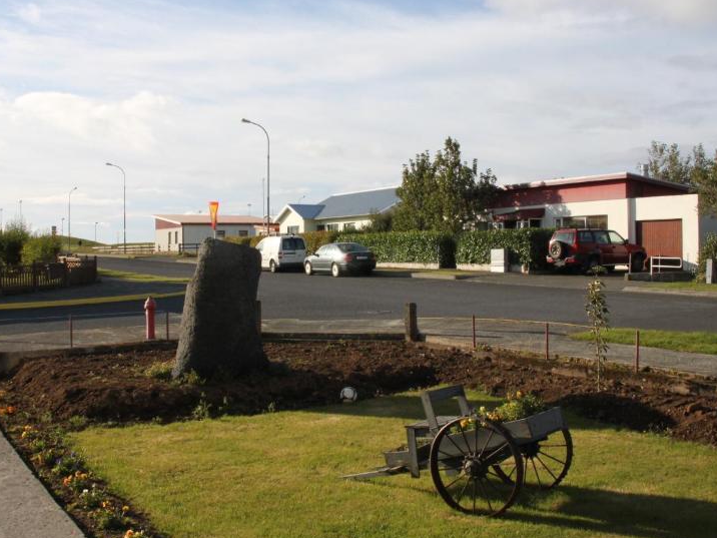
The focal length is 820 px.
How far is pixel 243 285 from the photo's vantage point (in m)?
10.6

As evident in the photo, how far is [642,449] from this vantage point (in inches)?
301

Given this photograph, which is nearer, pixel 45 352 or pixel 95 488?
pixel 95 488

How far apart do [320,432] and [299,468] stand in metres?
1.39

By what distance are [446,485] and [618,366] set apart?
4547mm

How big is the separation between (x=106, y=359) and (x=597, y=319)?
717 centimetres

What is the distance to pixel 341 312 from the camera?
20.0 m

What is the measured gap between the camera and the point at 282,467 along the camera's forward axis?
7261 millimetres

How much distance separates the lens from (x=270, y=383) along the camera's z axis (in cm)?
1037

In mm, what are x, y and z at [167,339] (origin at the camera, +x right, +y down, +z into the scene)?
(-3269, 1200, 13978)

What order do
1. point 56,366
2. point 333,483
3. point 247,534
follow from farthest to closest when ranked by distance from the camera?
1. point 56,366
2. point 333,483
3. point 247,534

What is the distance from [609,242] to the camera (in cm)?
3290

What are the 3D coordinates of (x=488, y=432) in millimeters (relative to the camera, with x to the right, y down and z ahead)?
(960, 1209, 6108)

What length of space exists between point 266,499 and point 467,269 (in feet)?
103

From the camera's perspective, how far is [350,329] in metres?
15.9

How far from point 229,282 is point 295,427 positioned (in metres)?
2.47

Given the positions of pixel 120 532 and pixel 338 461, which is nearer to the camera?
pixel 120 532

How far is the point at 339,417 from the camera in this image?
30.7 feet

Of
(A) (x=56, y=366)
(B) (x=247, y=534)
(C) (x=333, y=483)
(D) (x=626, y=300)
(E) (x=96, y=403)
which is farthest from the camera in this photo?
(D) (x=626, y=300)

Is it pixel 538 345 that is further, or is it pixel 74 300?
pixel 74 300

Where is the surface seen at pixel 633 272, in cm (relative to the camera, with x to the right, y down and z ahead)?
(1072, 11, 3213)

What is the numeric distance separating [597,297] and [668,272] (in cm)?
2395

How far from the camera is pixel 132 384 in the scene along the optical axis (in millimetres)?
10169
